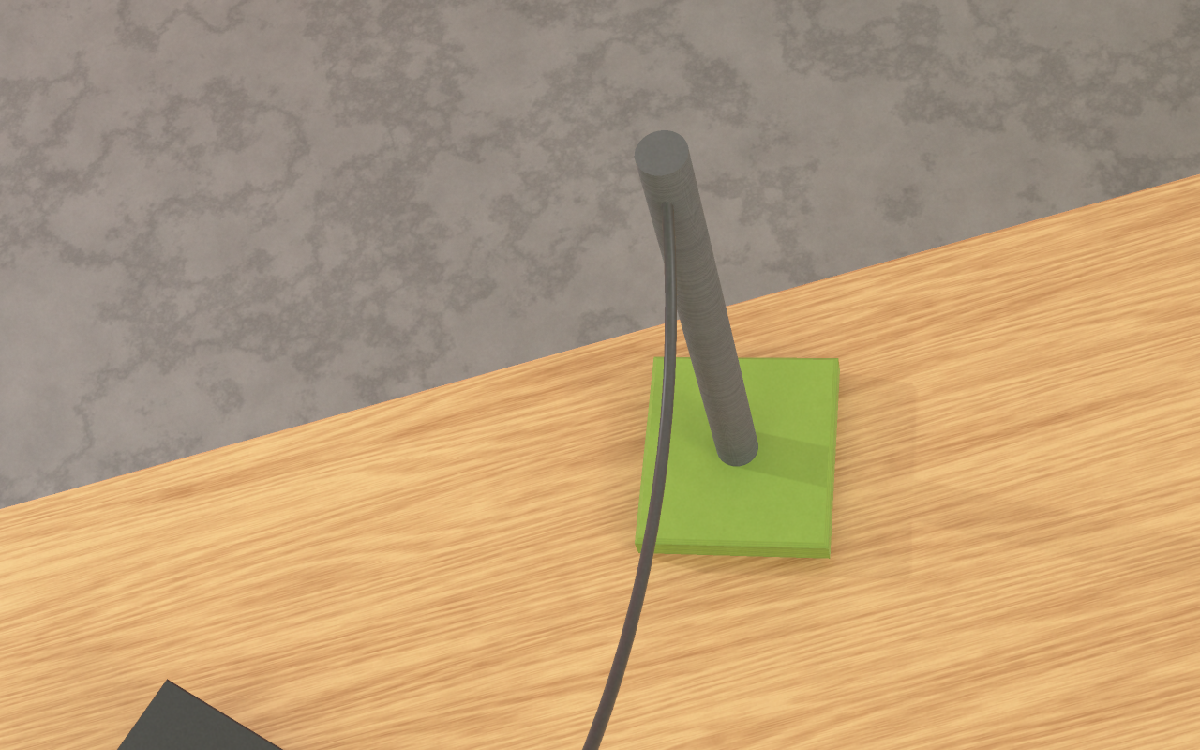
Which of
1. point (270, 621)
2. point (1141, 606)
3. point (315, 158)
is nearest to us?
point (1141, 606)

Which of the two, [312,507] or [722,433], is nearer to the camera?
[722,433]

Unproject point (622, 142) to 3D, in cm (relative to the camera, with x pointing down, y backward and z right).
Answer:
(-23.5, -193.0, 2.3)

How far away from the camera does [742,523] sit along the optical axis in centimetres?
84.2

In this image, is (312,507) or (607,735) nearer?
(607,735)

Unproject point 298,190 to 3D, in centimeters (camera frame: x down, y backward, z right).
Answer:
(-19.0, -197.3, -31.0)

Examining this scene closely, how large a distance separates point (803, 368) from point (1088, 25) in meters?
1.15

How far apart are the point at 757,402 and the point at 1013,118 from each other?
3.536ft

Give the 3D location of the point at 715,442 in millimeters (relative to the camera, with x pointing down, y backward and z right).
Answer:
(30, -845, 51)

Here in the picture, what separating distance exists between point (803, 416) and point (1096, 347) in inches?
5.40

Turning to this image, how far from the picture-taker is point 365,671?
0.86m

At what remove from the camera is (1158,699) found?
0.79 metres

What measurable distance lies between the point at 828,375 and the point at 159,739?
334 mm

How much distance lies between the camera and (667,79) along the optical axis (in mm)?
1958

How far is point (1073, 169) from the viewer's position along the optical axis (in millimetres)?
1822

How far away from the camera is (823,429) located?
0.86 m

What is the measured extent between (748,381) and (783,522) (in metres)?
0.07

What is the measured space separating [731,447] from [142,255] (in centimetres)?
125.6

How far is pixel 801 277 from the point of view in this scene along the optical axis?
1.82 m

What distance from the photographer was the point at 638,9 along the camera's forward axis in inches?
79.00

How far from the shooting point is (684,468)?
2.822 ft

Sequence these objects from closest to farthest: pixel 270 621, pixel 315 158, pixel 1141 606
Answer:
pixel 1141 606
pixel 270 621
pixel 315 158
